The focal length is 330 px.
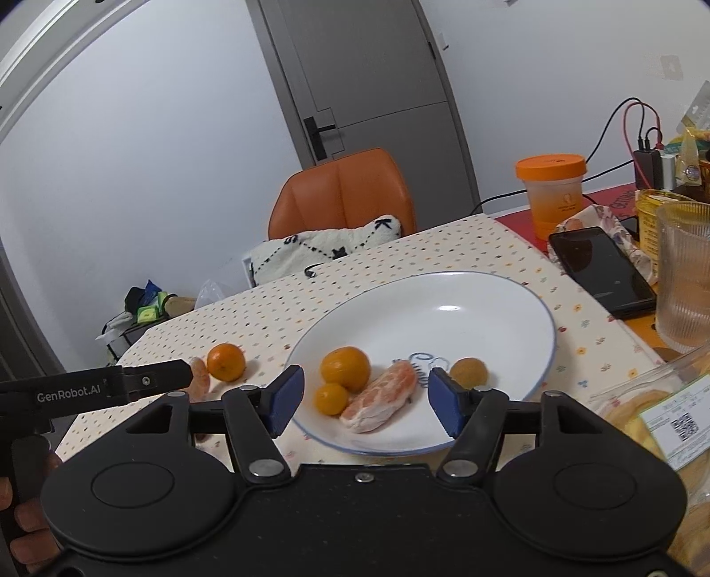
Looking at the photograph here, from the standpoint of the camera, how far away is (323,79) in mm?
1449

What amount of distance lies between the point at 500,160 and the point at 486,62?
0.46 meters

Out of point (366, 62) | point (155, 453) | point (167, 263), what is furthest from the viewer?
point (167, 263)

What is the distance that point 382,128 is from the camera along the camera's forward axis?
1587 millimetres

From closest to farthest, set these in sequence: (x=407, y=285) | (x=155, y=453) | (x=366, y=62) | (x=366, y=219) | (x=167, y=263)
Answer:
(x=155, y=453) → (x=407, y=285) → (x=366, y=219) → (x=366, y=62) → (x=167, y=263)

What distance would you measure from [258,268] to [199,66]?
136.1 centimetres

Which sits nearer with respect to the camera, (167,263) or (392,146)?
(392,146)

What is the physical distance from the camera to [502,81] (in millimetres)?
1022

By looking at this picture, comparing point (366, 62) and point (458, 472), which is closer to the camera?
point (458, 472)

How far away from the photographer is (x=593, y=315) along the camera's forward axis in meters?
0.23

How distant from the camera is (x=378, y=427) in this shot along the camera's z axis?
21.5cm

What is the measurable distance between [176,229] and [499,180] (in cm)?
177.4

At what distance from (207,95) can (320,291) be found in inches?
64.06

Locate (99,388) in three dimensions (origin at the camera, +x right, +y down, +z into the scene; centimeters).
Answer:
(-12.8, 4.5, 11.8)

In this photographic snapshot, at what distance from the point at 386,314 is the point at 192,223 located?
5.782 ft

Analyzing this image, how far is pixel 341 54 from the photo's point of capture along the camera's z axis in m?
1.40

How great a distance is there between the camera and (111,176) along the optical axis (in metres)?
1.50

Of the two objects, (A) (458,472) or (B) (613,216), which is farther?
(B) (613,216)

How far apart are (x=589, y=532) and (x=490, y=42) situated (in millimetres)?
1438

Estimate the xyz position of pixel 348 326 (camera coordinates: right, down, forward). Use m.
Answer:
(-0.016, 0.031, 0.314)

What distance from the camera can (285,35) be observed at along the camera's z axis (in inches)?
51.77

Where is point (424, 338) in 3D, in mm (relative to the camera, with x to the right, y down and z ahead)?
(53, 39, 291)

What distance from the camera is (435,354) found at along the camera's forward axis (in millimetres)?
270
